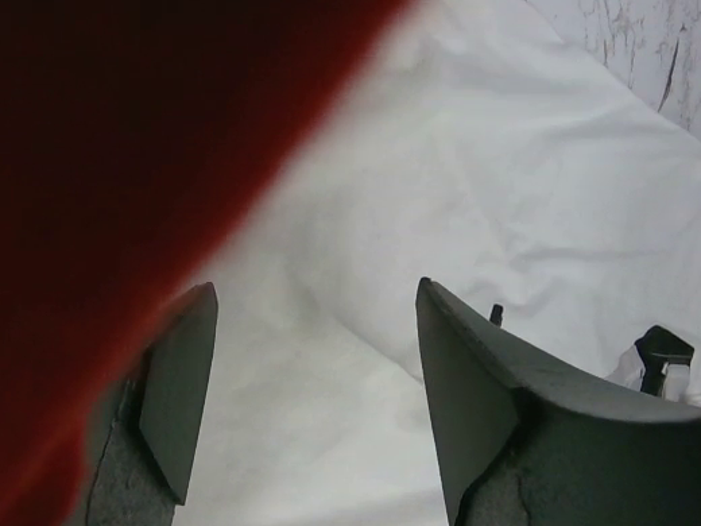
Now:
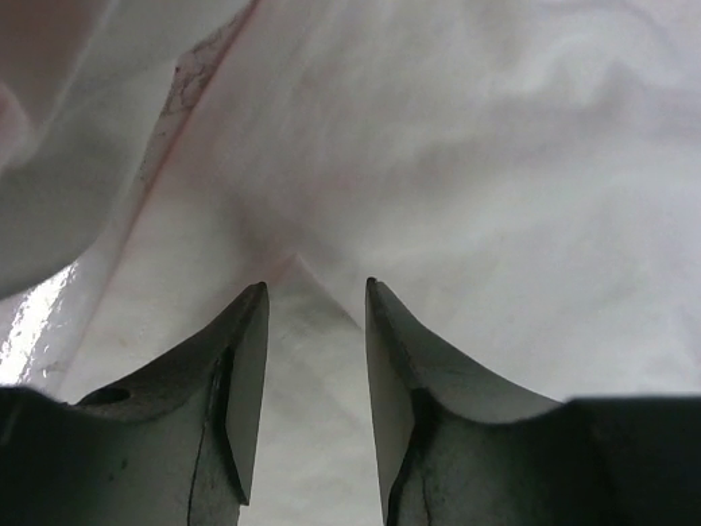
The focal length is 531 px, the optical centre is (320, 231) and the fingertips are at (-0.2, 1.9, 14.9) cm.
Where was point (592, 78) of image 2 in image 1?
[411, 45]
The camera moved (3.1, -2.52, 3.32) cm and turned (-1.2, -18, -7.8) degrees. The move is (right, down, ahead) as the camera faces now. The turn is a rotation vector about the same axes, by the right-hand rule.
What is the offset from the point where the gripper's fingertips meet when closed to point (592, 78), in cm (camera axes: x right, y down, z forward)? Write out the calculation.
In image 1: (411, 45)
Lens distortion: small
With the camera's turn undone = (411, 45) rotated by (1.2, 18, 7.8) degrees = (630, 37)
Parallax in y = 37 - 78 = -41 px
Pixels from centre = 37 - 231 = -194 px
Depth = (focal length * move down - pixels from centre * move ahead) / parallax = (531 * (-2.52) - (-194) * 3.32) / (-41) = (-1338.12 - (-644.08)) / (-41) = -694.04 / (-41) = 16.9 cm
Right of the camera = (x - centre x) * depth / focal length = (592 - 320) * 16.9 / 531 = 8.7 cm
Down from the camera = (y - centre y) * depth / focal length = (78 - 231) * 16.9 / 531 = -4.9 cm
Offset = (right, down, depth) - fingertips = (8.7, -4.9, 16.9) - (-0.2, 1.9, 14.9) = (8.9, -6.8, 2.0) cm
Would closing now pinch that exact spot? no
